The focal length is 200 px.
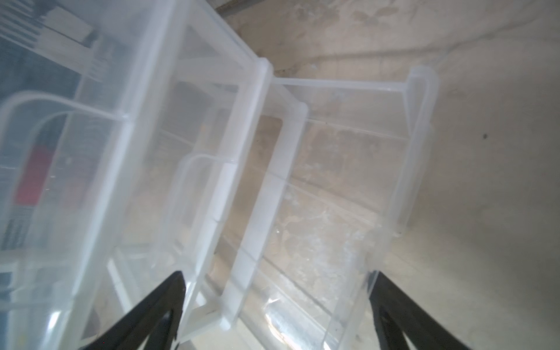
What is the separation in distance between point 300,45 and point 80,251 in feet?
0.827

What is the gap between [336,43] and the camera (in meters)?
0.203

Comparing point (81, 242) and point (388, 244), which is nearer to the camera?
point (81, 242)

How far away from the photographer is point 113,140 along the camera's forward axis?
0.091 metres

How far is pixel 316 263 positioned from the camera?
0.170 m

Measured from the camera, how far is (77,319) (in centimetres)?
8.7

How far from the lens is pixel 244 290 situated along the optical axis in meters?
0.202

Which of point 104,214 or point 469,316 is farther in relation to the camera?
point 469,316

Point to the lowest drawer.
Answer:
(406,170)

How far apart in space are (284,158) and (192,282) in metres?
0.132

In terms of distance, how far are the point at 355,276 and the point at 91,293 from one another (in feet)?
0.524

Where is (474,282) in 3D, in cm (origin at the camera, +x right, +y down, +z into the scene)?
(11.6, 6.0, 11.5)

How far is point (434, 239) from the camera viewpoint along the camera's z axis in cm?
12.9

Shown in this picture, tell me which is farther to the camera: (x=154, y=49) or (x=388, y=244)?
(x=388, y=244)

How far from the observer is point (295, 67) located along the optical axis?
8.99 inches

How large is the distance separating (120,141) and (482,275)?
206 millimetres

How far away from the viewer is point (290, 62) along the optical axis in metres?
0.234

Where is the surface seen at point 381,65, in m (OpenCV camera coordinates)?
(0.091, -0.088, 0.172)
